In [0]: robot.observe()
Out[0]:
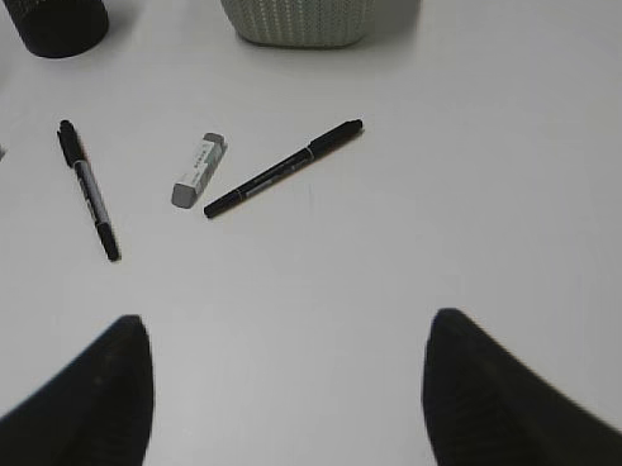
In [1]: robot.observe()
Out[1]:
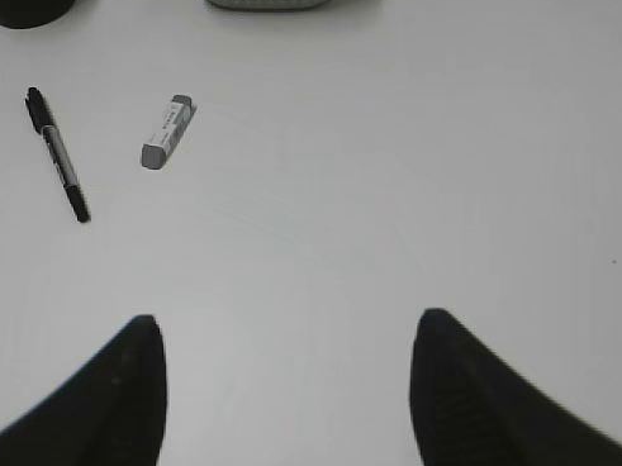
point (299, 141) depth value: 0.442 metres
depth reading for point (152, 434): 0.109 metres
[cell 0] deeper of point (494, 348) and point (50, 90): Point (50, 90)
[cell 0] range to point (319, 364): 0.365 metres
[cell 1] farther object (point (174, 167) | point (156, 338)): Point (174, 167)
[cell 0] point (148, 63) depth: 0.524 metres
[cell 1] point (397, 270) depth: 0.379 metres
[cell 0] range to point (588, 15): 0.535 metres
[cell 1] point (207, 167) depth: 0.432 metres
